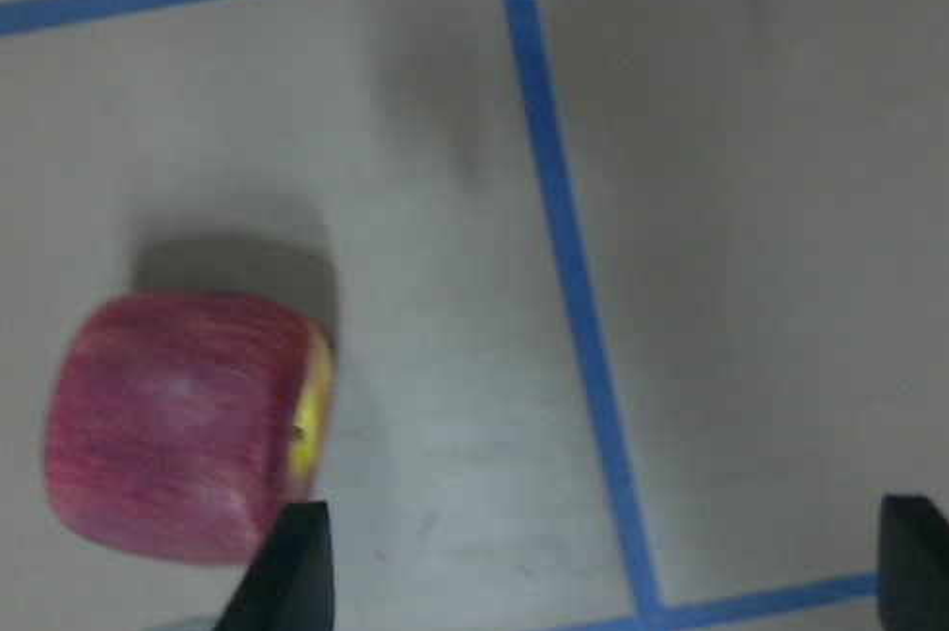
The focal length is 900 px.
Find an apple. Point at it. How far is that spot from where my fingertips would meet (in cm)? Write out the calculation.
Where the fingertips would meet: at (599, 519), depth ≈ 16.0 cm
Apple: at (186, 420), depth ≈ 24.0 cm
Ahead = object depth - fingertip depth = 24.0 - 16.0 = 8.0 cm
Right of the fingertips ≈ -10.4 cm
Down from the fingertips ≈ 0.2 cm
Distance = √(ahead² + right² + down²) = √(8.0² + (-10.4)² + 0.2²) = 13.1 cm
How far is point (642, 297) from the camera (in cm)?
29.4
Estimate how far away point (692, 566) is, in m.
0.32
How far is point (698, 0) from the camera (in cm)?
27.5
